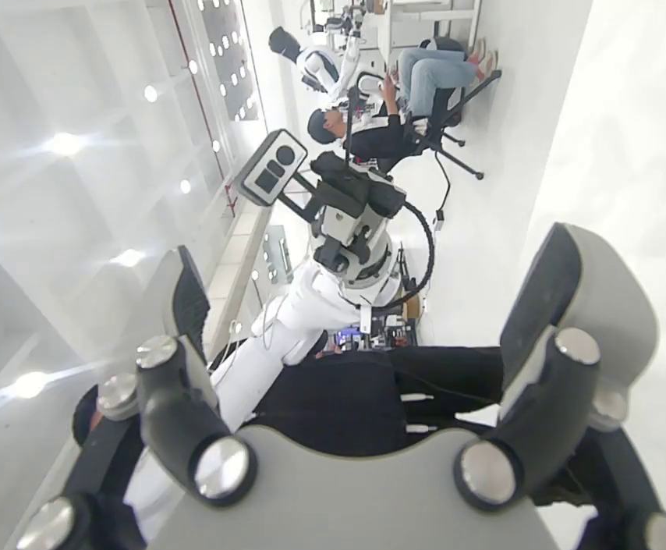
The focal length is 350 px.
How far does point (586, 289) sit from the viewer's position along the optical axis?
0.077m

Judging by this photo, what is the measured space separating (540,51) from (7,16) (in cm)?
476.6

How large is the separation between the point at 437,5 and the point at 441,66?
1.113 metres

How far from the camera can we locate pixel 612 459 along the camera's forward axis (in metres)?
0.070

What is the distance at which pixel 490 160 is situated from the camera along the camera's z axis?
83.79 inches

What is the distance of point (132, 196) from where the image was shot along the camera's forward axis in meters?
4.635

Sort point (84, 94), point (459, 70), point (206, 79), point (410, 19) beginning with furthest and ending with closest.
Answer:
point (206, 79) > point (84, 94) > point (410, 19) > point (459, 70)

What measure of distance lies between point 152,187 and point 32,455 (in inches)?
123.93

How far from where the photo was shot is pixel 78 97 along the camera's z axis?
3933 mm

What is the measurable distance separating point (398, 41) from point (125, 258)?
13.730ft

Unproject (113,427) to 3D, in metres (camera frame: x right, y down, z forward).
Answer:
(-0.045, 0.031, 0.082)

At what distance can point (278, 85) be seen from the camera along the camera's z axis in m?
6.115

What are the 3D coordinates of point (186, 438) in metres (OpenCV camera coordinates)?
(-0.027, 0.030, 0.073)

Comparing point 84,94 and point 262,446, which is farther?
point 84,94

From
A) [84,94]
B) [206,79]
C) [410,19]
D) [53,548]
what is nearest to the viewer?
[53,548]

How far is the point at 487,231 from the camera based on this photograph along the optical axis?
2292 mm

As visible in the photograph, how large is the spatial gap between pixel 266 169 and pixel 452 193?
299.7cm

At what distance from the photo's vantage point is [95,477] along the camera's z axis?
75mm

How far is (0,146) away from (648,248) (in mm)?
4774

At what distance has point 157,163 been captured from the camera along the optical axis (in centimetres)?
491.8

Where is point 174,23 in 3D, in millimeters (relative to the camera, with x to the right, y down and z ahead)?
(-2544, -4045, 5211)

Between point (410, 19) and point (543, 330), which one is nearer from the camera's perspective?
point (543, 330)

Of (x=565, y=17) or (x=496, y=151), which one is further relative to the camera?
(x=496, y=151)
